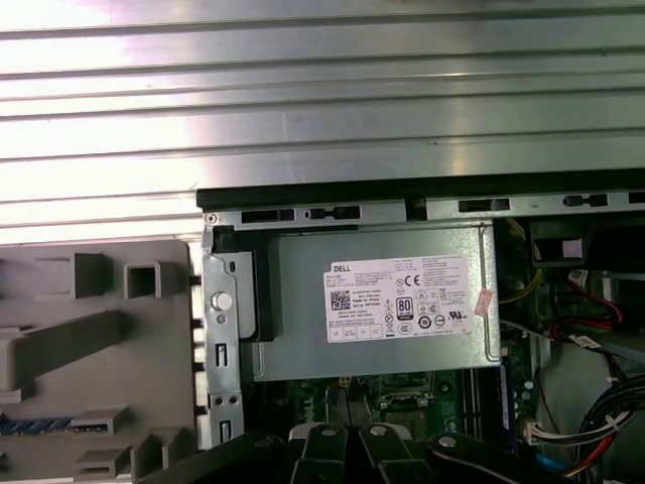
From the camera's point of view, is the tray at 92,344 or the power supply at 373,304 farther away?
the tray
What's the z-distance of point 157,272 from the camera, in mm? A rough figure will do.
324 millimeters
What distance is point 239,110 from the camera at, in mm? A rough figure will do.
375 millimeters
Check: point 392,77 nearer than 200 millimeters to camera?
no
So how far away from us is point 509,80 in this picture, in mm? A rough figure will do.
381 millimeters
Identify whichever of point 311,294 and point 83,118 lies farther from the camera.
point 83,118
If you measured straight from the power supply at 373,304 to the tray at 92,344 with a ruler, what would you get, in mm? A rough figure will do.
240 millimeters
